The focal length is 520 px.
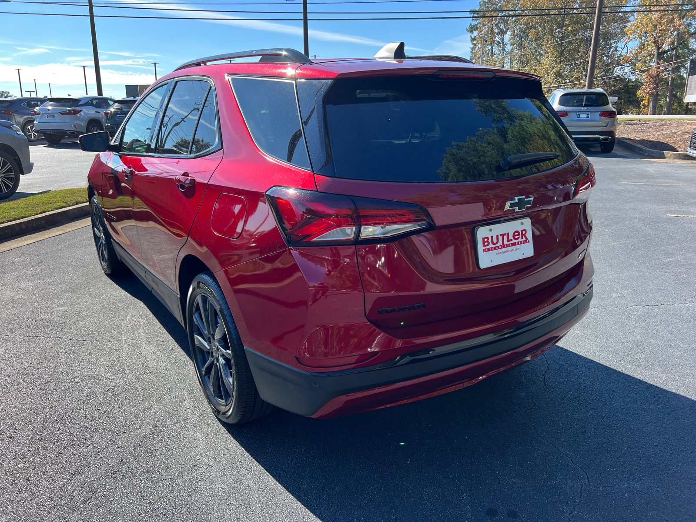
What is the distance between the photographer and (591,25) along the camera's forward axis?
206ft

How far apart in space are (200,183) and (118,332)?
5.98 ft

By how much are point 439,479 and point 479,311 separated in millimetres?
765

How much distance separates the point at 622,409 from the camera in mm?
2709

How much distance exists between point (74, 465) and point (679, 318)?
13.0ft

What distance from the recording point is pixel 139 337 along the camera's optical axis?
12.1 ft

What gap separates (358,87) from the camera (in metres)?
2.05

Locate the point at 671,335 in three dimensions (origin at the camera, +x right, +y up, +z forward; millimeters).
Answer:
(2207, -506, 3521)

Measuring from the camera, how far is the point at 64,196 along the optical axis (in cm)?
837

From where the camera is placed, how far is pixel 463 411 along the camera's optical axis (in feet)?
8.99

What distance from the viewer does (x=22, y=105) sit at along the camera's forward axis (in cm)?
2403

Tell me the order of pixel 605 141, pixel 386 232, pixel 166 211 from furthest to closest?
pixel 605 141, pixel 166 211, pixel 386 232

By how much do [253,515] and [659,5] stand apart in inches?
1883

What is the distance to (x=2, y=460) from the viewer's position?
240 centimetres

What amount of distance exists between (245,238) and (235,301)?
31 centimetres

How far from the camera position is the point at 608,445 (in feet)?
7.97

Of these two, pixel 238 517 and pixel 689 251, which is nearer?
pixel 238 517

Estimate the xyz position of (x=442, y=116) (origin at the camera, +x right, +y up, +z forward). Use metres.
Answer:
(0.39, 0.60, 2.14)

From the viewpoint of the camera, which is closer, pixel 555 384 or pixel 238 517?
pixel 238 517

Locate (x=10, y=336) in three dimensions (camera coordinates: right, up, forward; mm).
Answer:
(-2418, -544, 3699)

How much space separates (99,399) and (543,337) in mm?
2389

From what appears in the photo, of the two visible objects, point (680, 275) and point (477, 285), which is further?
point (680, 275)

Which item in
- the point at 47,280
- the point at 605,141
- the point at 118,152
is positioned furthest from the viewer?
the point at 605,141
